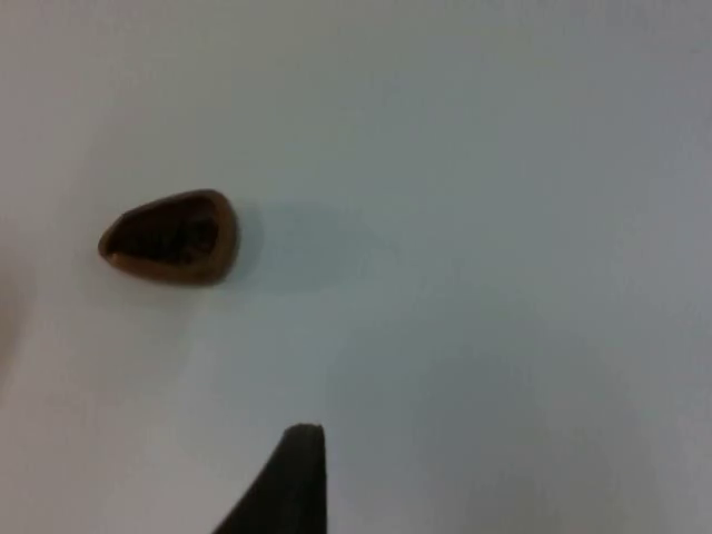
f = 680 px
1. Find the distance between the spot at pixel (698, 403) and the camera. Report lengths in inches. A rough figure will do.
The camera is 15 inches from the spot at pixel (698, 403).
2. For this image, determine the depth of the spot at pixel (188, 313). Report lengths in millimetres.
451 millimetres.
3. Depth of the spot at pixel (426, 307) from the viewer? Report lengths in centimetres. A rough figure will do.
Approximately 43 centimetres.
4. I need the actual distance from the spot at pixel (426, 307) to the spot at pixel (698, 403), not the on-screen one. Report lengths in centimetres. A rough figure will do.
~16 centimetres
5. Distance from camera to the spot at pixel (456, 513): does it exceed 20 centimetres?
yes
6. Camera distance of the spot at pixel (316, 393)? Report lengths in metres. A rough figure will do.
About 0.41 metres from the camera.
